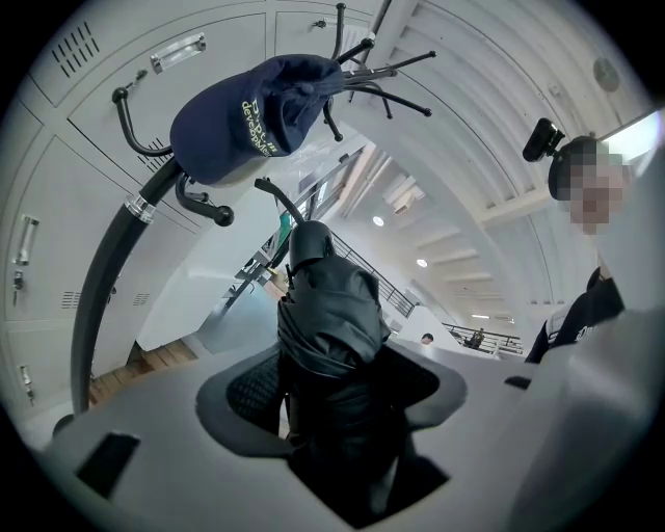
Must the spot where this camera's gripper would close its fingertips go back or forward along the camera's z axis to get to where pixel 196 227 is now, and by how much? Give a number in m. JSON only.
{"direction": "forward", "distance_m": 0.358}

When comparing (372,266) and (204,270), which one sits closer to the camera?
(204,270)

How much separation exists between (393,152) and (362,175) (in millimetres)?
3580

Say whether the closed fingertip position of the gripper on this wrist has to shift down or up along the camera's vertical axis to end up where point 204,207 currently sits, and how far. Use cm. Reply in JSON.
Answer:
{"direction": "up", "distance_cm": 11.4}

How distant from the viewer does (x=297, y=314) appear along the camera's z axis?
0.096 m

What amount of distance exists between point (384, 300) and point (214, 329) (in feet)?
21.748

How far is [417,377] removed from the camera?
0.069 metres

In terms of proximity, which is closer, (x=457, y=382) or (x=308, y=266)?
(x=457, y=382)

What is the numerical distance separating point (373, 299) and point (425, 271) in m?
7.322

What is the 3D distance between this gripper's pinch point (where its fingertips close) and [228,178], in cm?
27.4

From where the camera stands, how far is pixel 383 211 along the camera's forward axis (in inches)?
215.12

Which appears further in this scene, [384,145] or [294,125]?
[384,145]

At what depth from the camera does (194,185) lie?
0.351 meters

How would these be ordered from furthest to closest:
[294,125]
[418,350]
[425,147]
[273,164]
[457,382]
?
1. [425,147]
2. [273,164]
3. [294,125]
4. [418,350]
5. [457,382]

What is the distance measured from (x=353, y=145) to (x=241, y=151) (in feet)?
9.472

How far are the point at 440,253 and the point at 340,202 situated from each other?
14.220ft

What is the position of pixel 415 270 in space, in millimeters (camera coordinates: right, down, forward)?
(3599, 260, 6339)

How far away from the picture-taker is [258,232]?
87.6 cm

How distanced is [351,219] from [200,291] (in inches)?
249.47

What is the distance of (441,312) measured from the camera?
6035 millimetres

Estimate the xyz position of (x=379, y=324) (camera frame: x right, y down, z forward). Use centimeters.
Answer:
(3.2, 4.0, 9.8)

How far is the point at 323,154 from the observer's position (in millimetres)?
1085

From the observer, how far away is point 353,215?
252.73 inches

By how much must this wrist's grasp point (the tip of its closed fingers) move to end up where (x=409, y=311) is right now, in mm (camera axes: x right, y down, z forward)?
(3529, 2065, 6447)

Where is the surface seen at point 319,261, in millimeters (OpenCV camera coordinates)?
(-9, -2, 110)

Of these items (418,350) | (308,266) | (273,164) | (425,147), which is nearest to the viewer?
(418,350)

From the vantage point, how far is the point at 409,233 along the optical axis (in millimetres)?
5491
